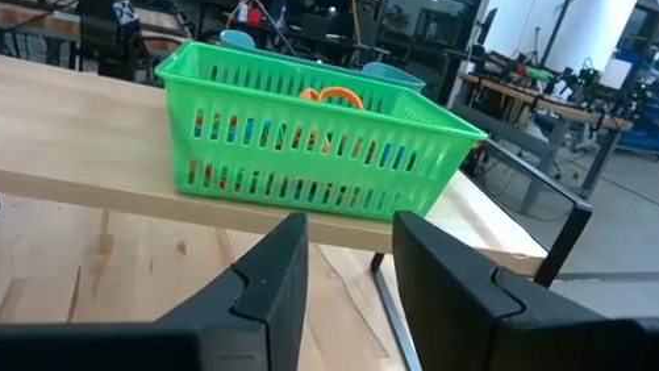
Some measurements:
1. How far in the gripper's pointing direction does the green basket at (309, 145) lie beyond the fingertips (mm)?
That'd be 92 millimetres.
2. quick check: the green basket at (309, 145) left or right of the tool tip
From what I can see, left.
